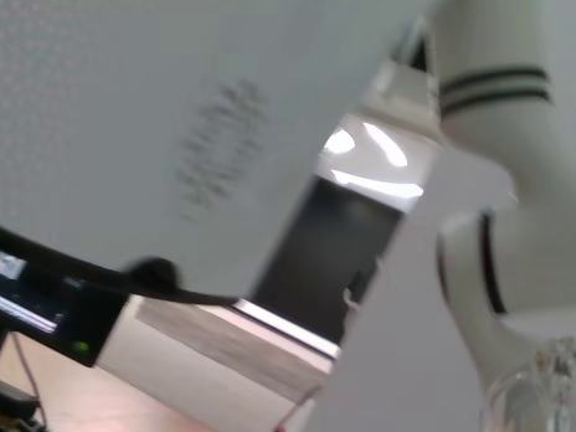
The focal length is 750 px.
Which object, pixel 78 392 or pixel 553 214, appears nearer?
pixel 553 214

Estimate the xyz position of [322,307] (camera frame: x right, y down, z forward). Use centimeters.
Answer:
(22.2, 59.5, 486.8)

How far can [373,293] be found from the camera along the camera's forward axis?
745mm

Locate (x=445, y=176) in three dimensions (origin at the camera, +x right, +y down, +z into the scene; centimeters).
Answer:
(15.7, -3.9, 74.6)

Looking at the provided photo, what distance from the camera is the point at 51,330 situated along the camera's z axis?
1.116 metres

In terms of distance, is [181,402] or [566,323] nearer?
[566,323]

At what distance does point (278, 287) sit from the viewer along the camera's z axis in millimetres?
5002

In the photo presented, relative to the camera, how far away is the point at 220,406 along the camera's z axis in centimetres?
349.8

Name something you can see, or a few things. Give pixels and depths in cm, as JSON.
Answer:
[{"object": "dark monitor", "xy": [9, 276], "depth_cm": 113.6}, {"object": "wood-toned floor", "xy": [106, 431], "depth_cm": 264.4}]

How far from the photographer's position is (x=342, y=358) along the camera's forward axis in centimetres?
74.0

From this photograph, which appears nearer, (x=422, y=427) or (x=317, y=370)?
(x=422, y=427)

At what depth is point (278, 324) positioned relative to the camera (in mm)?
4947

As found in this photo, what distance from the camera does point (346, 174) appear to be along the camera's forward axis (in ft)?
16.259

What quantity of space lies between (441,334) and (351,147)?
4.295m

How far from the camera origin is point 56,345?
1110mm

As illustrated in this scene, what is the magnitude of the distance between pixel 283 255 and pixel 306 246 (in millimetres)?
167

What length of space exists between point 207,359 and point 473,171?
3.517 m

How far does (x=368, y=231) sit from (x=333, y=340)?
74.0 centimetres
